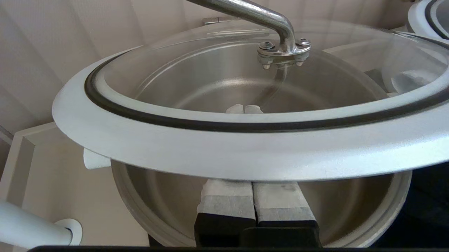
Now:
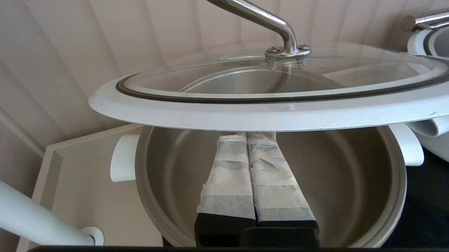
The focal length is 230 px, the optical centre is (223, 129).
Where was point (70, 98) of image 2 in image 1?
[37, 79]
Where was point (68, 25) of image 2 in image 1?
out of view
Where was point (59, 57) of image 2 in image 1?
[18, 30]
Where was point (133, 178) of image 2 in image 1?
[108, 165]
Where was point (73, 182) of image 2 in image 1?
[46, 171]
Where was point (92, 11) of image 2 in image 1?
out of view
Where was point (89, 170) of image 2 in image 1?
[64, 158]
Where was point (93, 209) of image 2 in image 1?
[69, 200]
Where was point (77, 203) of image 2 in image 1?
[51, 194]
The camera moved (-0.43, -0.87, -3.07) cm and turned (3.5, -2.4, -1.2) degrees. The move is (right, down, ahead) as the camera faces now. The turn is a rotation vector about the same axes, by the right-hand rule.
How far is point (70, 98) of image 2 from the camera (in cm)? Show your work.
Same point in image 1: (37, 79)
Lens distortion: small
Corrected for the turn = (37, 79) rotated by (-3.5, 2.4, 1.2) degrees = (55, 91)
Shift in x = 55 − 70 = -15 px
Pixels from centre = 55 − 223 = -168 px
Depth = (focal length × move right − pixels from centre × move ahead) / shift = (230 × (-0.43) − (-168) × (-3.07)) / (-15) = (-98.9 − 515.76) / (-15) = -614.66 / (-15) = 41.0 cm
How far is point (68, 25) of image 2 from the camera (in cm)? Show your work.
Same point in image 1: out of view, so can't triangulate
Estimated depth ≈ 36.6 cm
